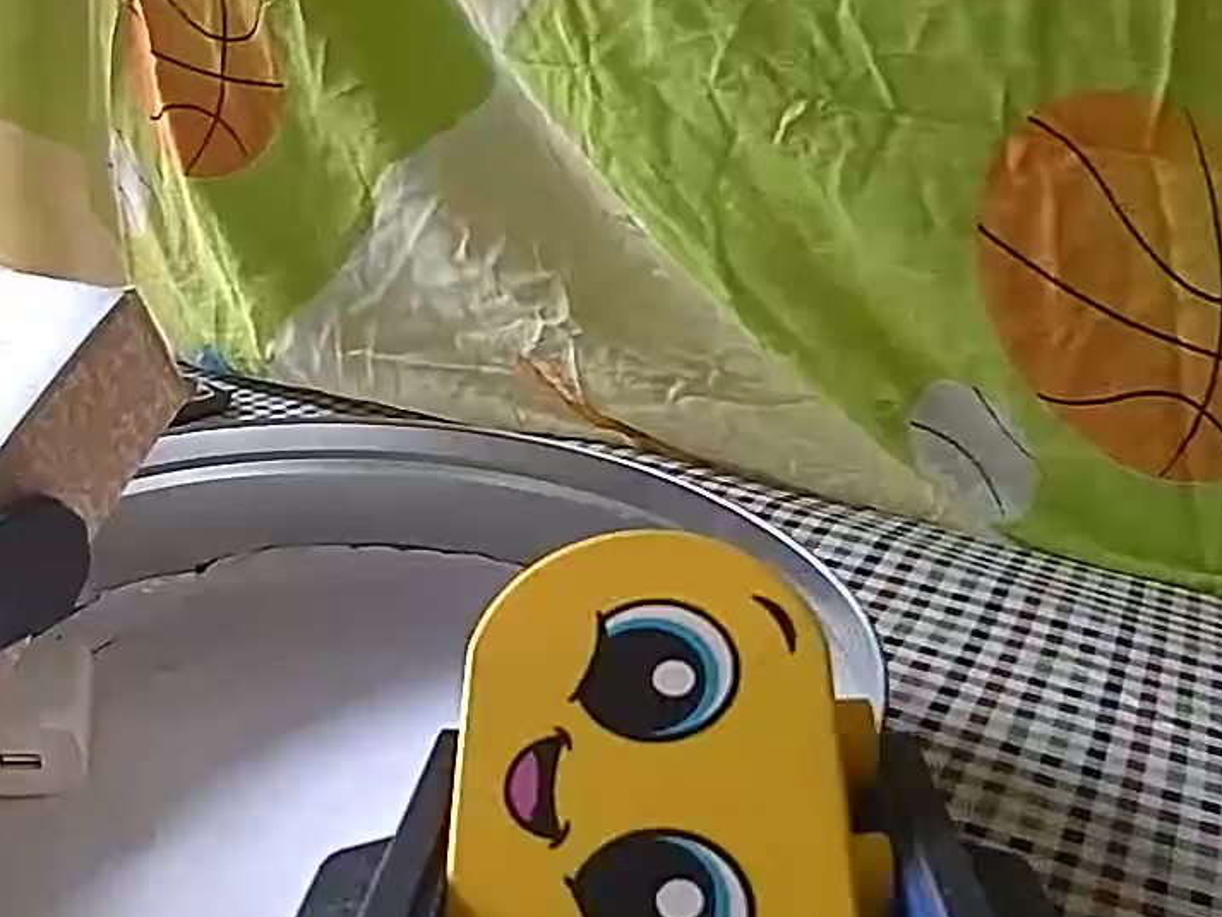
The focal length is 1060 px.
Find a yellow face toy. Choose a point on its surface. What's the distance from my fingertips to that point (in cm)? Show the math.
Where the fingertips would meet: at (677, 778), depth ≈ 12.9 cm
Yellow face toy: at (660, 875), depth ≈ 9.1 cm
Forward = object depth − fingertip depth = 9.1 − 12.9 = -3.8 cm
Right of the fingertips ≈ -0.2 cm
Down from the fingertips ≈ -0.2 cm
Distance = √(forward² + right² + down²) = √((-3.8)² + (-0.2)² + (-0.2)²) = 3.8 cm
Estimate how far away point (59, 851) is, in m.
0.218
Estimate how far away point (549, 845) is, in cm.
9.3
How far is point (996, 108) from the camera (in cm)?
39.2
